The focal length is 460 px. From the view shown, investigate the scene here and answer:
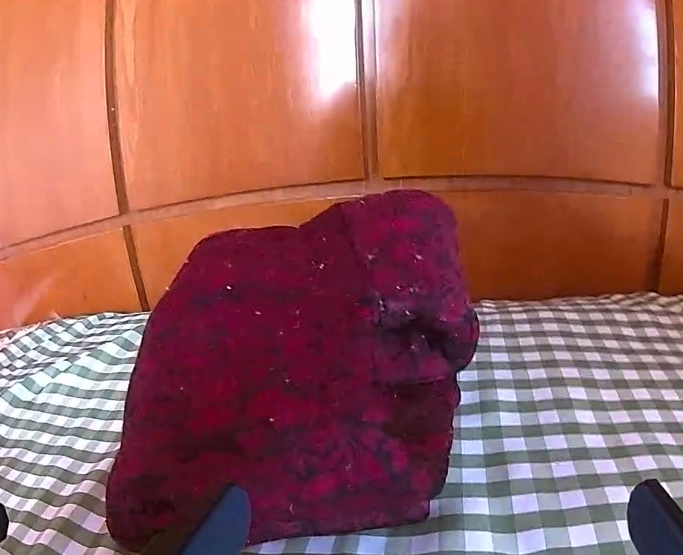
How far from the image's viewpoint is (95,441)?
0.32 m

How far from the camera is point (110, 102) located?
478mm

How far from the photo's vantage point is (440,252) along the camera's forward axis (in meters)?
0.27

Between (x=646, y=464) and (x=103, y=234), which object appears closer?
(x=646, y=464)

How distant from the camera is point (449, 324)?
229 millimetres

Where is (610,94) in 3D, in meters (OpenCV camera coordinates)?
(0.283, -0.221, 0.425)

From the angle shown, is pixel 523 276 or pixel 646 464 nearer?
pixel 646 464

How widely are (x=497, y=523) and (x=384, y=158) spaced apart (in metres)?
0.38

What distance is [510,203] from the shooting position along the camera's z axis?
49.1cm

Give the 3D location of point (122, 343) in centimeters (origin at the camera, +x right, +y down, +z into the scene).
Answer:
(-25.0, 6.3, 47.9)

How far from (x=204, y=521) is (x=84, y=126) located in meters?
0.56

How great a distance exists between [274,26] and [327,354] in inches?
14.88

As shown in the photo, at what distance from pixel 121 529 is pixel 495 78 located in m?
0.50

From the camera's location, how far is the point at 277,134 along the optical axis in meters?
0.48

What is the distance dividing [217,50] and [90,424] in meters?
0.39

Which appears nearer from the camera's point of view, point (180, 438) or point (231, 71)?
point (180, 438)

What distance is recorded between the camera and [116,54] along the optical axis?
457mm

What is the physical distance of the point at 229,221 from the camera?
1.688ft

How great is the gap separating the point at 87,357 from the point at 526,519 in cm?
45.7

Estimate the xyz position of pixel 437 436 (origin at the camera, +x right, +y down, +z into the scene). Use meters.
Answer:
(0.046, 0.078, 0.214)

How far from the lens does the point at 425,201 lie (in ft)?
1.07
